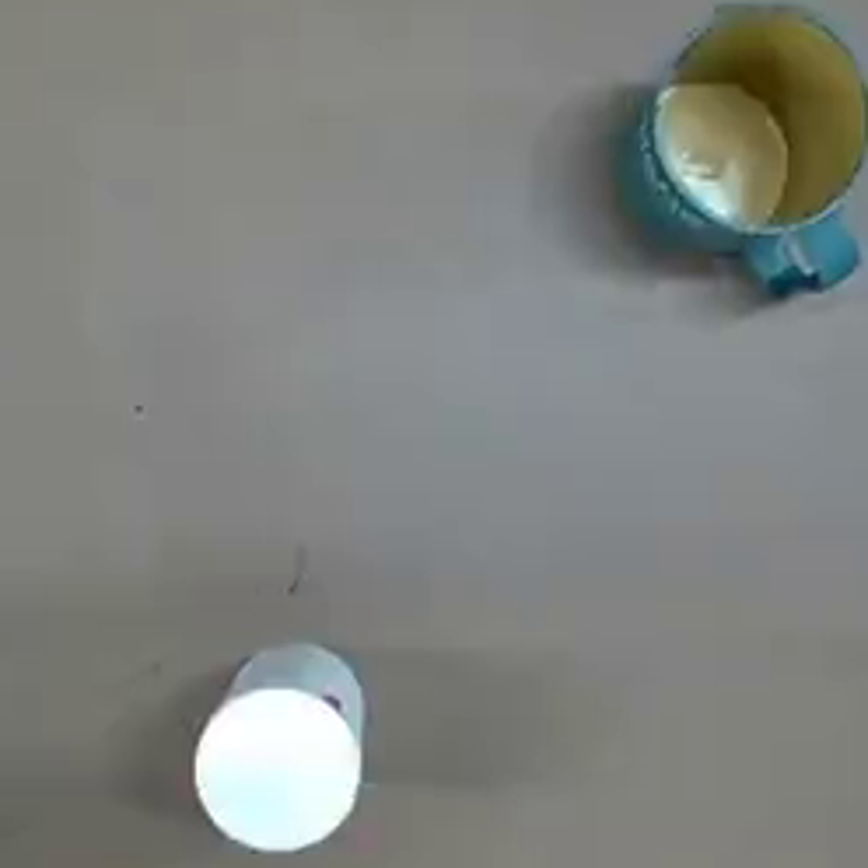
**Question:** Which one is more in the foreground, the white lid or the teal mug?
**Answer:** The closer one is the white lid.

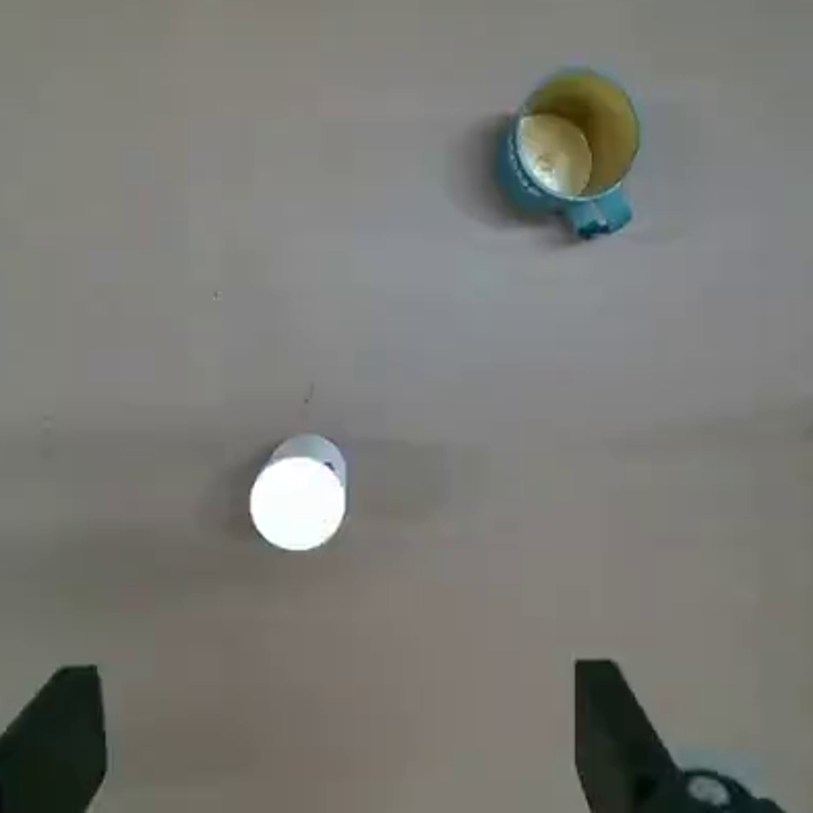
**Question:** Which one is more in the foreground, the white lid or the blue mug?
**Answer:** The closer one is the white lid.

